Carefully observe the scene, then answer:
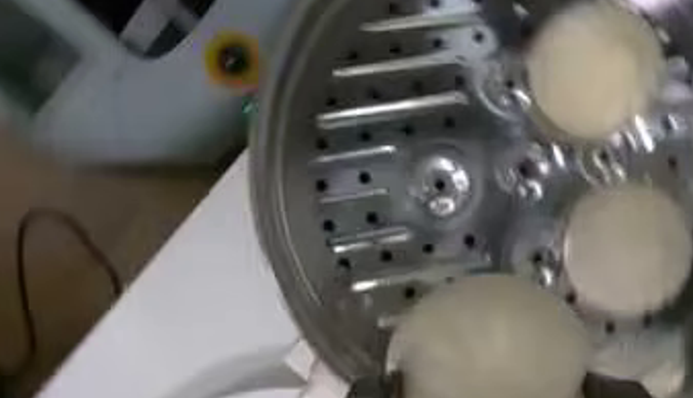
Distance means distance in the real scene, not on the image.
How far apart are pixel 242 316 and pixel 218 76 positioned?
580mm

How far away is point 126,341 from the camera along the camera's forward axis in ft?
1.732

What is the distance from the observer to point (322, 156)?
38.6 centimetres

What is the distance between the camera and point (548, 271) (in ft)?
1.266

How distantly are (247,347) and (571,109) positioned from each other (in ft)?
1.004

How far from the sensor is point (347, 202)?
387mm

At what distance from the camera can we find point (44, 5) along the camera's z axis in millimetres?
1042

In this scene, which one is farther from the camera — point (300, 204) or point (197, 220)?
point (197, 220)

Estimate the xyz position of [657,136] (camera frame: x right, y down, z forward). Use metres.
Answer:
(0.188, -0.039, 0.384)

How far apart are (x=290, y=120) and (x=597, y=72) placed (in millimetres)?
168

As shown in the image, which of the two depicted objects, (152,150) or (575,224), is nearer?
(575,224)

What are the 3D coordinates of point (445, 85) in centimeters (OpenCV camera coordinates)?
(5.8, -6.5, 38.5)

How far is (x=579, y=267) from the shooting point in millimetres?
364

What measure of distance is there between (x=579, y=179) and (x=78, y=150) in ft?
2.875

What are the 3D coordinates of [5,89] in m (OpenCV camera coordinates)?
(-0.479, -0.154, 1.062)

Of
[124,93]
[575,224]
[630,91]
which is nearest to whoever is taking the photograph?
[630,91]

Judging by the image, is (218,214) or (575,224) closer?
(575,224)

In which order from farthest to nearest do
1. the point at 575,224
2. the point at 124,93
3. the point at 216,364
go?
the point at 124,93 → the point at 216,364 → the point at 575,224

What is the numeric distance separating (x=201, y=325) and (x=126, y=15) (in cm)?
63.9

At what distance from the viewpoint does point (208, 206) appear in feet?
1.745

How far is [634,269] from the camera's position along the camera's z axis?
13.50 inches

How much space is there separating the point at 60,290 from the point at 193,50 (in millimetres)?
548

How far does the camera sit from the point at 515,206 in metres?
0.385
